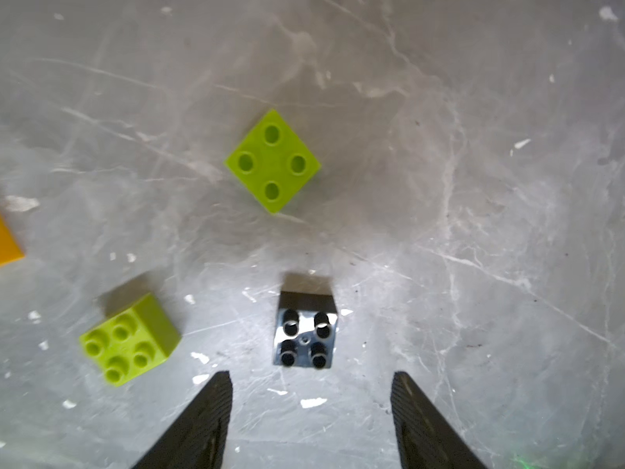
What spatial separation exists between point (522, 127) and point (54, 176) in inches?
9.72

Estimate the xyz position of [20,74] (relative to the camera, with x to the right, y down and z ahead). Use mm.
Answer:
(-139, -71, 123)

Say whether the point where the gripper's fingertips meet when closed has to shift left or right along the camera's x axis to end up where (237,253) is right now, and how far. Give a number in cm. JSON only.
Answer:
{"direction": "left", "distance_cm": 4.0}

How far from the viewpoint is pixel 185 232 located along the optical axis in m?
0.142

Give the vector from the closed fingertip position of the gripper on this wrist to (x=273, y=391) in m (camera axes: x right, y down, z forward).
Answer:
(-0.023, 0.041, 0.070)

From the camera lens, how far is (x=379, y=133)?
140mm

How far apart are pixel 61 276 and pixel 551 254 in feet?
0.924

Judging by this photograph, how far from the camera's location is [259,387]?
163 millimetres

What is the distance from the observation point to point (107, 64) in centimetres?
12.5

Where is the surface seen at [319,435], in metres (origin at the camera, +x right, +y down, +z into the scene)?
(0.004, 0.124, 0.173)

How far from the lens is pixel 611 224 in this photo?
159 millimetres

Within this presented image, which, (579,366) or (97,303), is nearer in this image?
(97,303)

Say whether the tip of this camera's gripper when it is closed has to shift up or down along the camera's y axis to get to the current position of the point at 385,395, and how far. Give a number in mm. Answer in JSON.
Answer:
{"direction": "down", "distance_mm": 46}

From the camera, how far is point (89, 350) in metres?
0.128

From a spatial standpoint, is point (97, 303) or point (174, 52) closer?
point (174, 52)

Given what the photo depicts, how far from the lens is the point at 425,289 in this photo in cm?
15.8

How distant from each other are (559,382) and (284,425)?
18.5 cm

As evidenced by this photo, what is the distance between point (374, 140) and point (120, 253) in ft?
0.488

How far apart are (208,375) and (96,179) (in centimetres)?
12.0

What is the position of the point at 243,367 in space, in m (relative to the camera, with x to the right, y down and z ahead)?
(-0.042, 0.076, 0.160)

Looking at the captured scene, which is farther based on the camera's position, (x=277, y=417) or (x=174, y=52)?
(x=277, y=417)

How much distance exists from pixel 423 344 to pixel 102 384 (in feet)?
0.647

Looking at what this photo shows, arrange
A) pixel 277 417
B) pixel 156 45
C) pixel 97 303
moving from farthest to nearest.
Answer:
pixel 277 417 > pixel 97 303 > pixel 156 45

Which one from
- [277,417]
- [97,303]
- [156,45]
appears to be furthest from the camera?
[277,417]

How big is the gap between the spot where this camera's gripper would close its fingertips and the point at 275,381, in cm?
8.0

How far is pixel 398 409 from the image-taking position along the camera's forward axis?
0.286 ft

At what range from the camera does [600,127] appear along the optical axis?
0.148m
